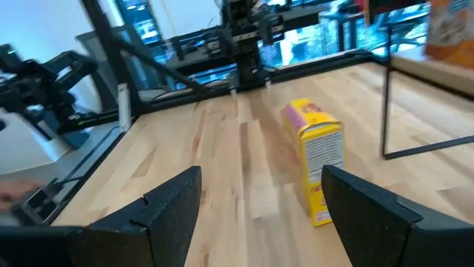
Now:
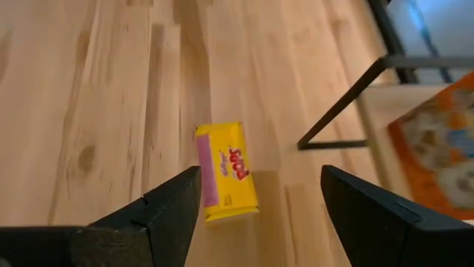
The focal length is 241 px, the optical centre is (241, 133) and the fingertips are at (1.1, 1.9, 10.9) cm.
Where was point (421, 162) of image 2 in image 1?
[455, 42]
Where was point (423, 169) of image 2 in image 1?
[460, 44]
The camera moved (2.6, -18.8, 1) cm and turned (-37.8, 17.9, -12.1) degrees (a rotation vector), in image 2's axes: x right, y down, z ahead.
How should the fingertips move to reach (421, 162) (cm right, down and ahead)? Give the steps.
Same point in image 1: (455, 42)
Lens distortion: small
With the camera's turn undone = (455, 42) rotated by (37.8, -17.9, 12.1) degrees = (447, -107)
Parallax in y = -107 - 162 = -269 px
Pixels from centre = -107 - 133 = -240 px
Depth = (focal length * move down - pixels from centre * move ahead) / parallax = (241 * (-18.8) - (-240) * 1) / (-269) = (-4530.8 - (-240)) / (-269) = -4290.8 / (-269) = 16.0 cm
Right of the camera = (x - centre x) * depth / focal length = (421 - 241) * 16.0 / 241 = 12.0 cm
Down from the camera = (y - centre y) * depth / focal length = (162 - 133) * 16.0 / 241 = 1.9 cm
From the fingertips = (right, down, depth) - fingertips = (12.0, 1.9, 16.0) - (1.1, 1.9, 10.9) = (10.9, 0.0, 5.1) cm
Between the fingers? no
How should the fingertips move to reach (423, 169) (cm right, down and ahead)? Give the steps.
Same point in image 1: (460, 44)
Lens distortion: small
With the camera's turn undone = (460, 44) rotated by (37.8, -17.9, 12.1) degrees = (449, -101)
Parallax in y = -101 - 169 = -270 px
Pixels from centre = -101 - 133 = -234 px
Depth = (focal length * move down - pixels from centre * move ahead) / parallax = (241 * (-18.8) - (-234) * 1) / (-270) = (-4530.8 - (-234)) / (-270) = -4296.8 / (-270) = 15.9 cm
Right of the camera = (x - centre x) * depth / focal length = (423 - 241) * 15.9 / 241 = 12.0 cm
Down from the camera = (y - centre y) * depth / focal length = (169 - 133) * 15.9 / 241 = 2.4 cm
From the fingertips = (right, down, depth) - fingertips = (12.0, 2.4, 15.9) - (1.1, 1.9, 10.9) = (10.9, 0.5, 5.0) cm
Between the fingers? no
